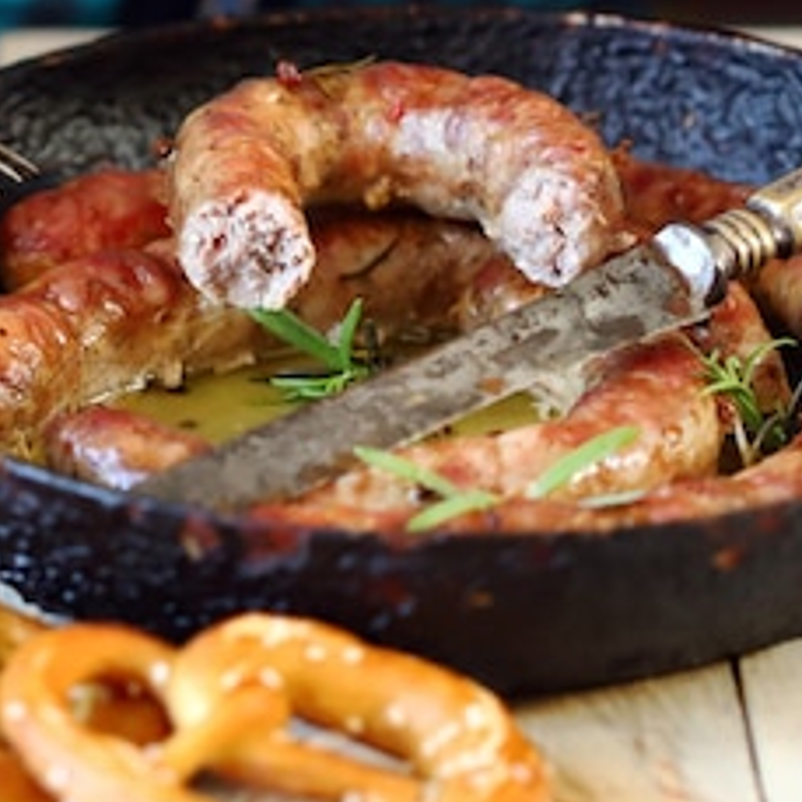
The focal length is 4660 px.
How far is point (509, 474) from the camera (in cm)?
75.2
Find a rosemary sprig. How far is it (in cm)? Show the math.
Position in the image: (488, 499)
Edges: (365, 464), (632, 443)
Size in pixels = √((632 − 365)² + (464 − 443)²) = 268 px
Actual size ≈ 4.3 cm
Depth = focal length × actual size / size in pixels = 4660 × 4.3 / 268 = 74.8 cm
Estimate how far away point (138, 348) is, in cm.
81.4
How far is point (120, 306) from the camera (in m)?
0.808
